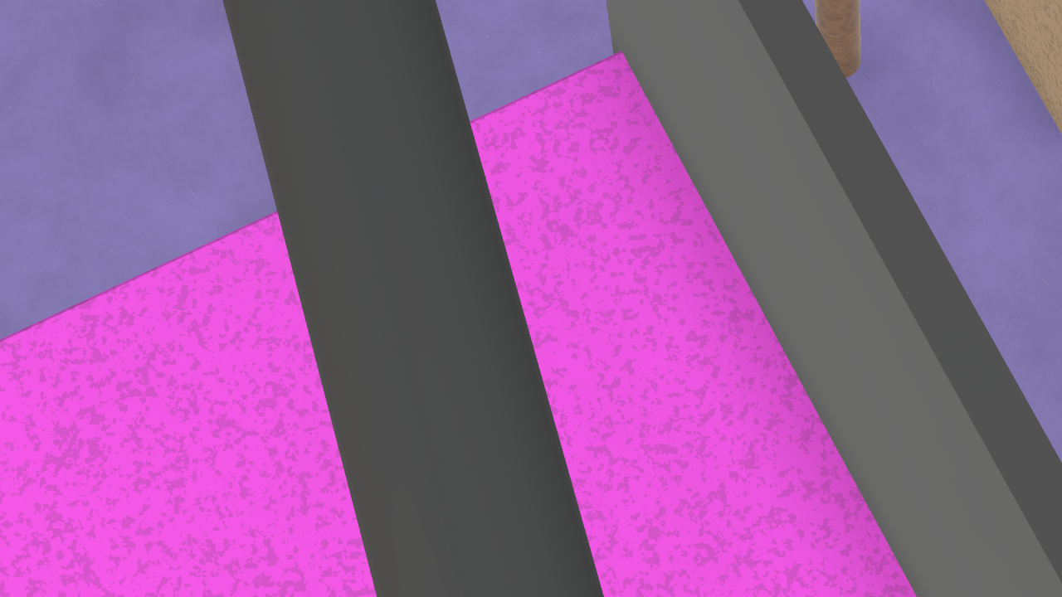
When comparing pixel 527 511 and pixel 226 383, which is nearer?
pixel 527 511

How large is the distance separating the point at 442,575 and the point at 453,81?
0.546 feet

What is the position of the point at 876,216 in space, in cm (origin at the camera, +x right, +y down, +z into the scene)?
(11.9, -2.8, 162.2)

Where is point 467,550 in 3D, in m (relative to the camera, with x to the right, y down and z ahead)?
(-0.017, 0.069, 1.291)

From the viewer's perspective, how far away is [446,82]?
1.373m

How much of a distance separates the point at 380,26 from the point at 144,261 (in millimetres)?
1627

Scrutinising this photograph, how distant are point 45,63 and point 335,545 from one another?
1187 millimetres

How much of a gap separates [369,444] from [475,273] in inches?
2.34

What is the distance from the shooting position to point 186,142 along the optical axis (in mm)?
3011

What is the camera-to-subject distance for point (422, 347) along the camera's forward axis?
131.9 centimetres

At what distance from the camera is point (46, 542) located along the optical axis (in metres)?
1.913

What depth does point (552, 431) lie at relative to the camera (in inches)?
52.37

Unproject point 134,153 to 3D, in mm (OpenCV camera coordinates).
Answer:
(-254, -93, 3010)

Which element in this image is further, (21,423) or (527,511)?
(21,423)

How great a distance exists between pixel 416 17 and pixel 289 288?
578mm

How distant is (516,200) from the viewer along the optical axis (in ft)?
6.412

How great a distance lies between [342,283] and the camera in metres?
1.335

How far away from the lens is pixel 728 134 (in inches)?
71.17

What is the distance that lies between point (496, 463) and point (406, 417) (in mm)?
29

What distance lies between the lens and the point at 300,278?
4.447ft

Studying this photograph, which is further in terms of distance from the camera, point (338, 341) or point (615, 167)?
point (615, 167)
